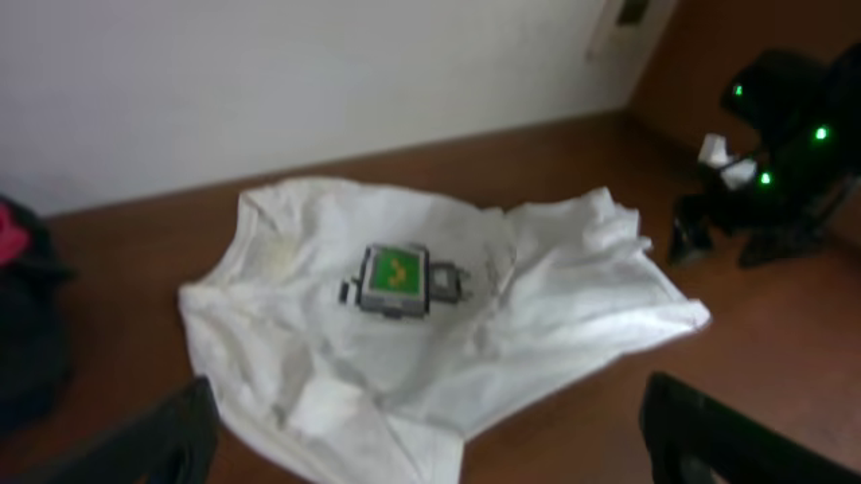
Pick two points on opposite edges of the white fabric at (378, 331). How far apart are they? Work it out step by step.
True span ≈ 56.2 cm
Opposite edges: (187, 331), (692, 331)
Span in the image = 692 − 187 = 505 px
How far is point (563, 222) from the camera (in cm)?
65.2
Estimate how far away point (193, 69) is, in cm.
49.1
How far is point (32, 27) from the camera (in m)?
0.399
